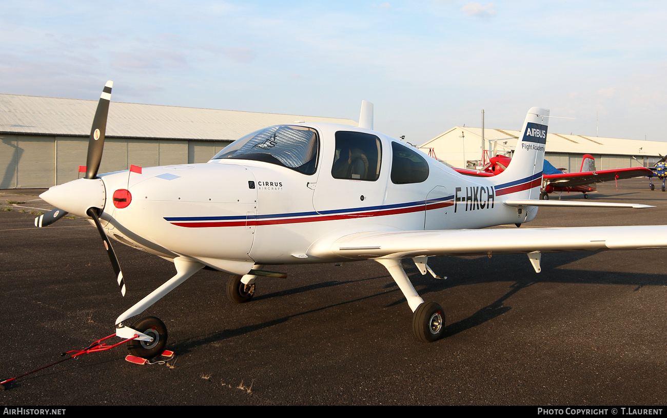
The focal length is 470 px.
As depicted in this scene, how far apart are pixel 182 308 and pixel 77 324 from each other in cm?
118

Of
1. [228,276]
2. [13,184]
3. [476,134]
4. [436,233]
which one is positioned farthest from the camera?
[476,134]

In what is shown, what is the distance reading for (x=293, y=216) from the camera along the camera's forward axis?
4832mm

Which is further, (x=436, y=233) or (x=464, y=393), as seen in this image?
(x=436, y=233)

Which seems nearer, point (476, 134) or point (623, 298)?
point (623, 298)

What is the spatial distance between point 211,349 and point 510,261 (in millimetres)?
6684

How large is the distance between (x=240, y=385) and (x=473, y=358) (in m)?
2.15

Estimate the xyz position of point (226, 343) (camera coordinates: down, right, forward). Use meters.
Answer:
(1.34, -1.07, 4.67)

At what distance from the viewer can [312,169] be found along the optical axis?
16.5 feet

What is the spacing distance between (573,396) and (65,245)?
1031cm

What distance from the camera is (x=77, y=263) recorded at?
27.7 ft

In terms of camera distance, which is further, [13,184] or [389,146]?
[13,184]

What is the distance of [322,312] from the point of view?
18.8 feet

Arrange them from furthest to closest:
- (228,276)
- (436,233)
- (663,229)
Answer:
1. (228,276)
2. (436,233)
3. (663,229)

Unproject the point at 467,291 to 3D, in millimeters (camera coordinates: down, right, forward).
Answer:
(1214, 1965, 6871)

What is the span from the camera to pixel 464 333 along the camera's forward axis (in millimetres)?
5094

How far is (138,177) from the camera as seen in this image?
4.06 meters

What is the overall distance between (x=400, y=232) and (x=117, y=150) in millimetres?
34936

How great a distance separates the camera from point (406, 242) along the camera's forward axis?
184 inches

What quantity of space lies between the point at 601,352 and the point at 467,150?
6034 cm

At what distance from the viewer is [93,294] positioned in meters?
6.34

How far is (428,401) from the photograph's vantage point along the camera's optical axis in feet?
11.3

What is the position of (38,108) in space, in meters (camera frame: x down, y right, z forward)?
(-7.91, -23.13, 36.81)
